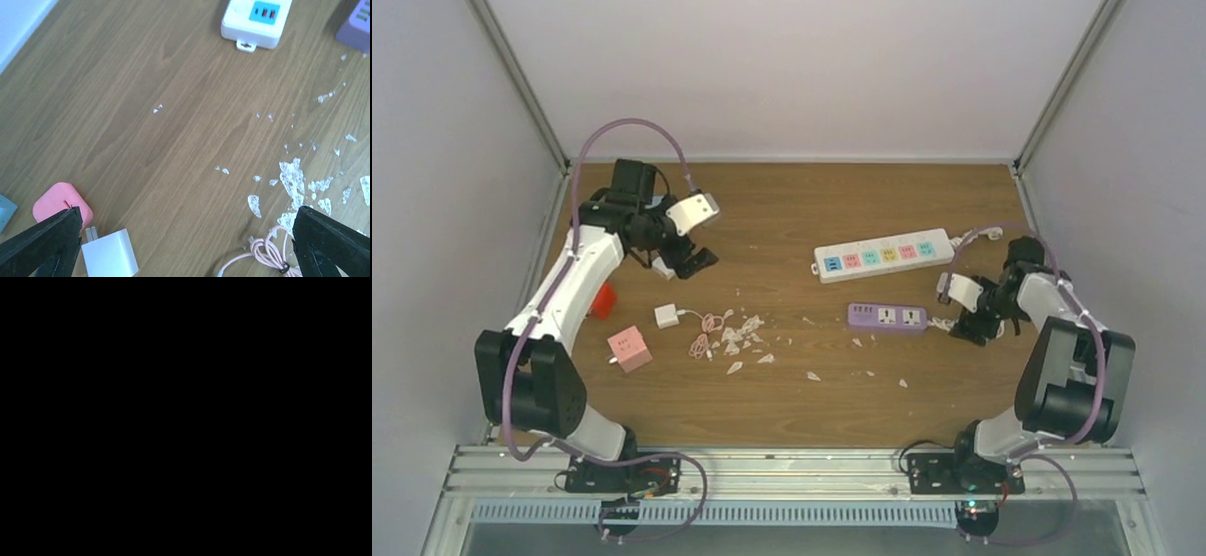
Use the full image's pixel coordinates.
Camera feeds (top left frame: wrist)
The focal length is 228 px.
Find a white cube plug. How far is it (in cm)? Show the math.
Location: (110, 254)
Edges: (82, 251), (133, 251)
Apparent size = 133 - 82 = 51 px
Physical size ~ 5.7 cm
Distance = focal length * physical size / apparent size = 228 * 5.7 / 51 = 25.5 cm
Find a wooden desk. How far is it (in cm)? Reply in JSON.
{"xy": [174, 86], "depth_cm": 31.8}
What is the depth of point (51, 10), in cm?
38.0
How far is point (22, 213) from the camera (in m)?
0.302
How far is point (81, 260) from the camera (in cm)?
27.8
